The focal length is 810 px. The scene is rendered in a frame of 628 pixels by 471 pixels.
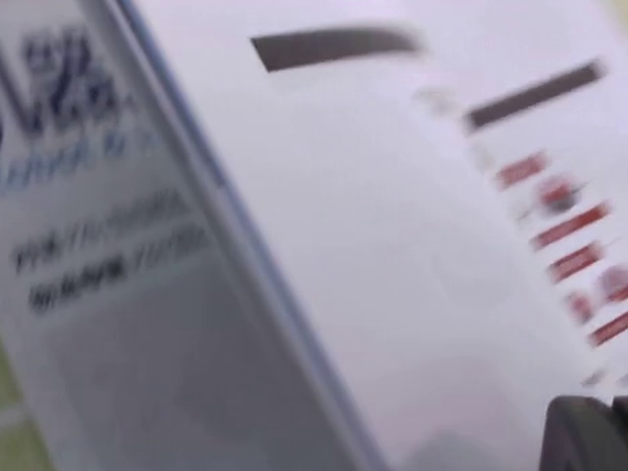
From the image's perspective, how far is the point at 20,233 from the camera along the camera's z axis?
9.08 inches

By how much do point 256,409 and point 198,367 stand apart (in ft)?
0.067

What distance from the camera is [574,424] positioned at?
102 mm

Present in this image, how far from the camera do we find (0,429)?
0.207 meters

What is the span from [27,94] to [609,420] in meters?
0.205

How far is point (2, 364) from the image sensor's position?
0.214 metres

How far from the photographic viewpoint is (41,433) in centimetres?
20.9

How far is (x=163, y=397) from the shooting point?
22.4 centimetres

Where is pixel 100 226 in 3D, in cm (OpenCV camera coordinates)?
(-6.3, -0.3, 24.0)

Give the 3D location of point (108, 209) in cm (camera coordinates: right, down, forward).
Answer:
(-6.1, -0.8, 24.3)

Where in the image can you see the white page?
[398,190]

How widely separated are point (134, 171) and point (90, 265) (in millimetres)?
35

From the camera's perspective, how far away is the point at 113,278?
234mm

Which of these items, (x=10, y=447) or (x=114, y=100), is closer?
(x=10, y=447)

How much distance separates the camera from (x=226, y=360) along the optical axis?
0.234 m

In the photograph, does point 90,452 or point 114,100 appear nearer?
point 90,452
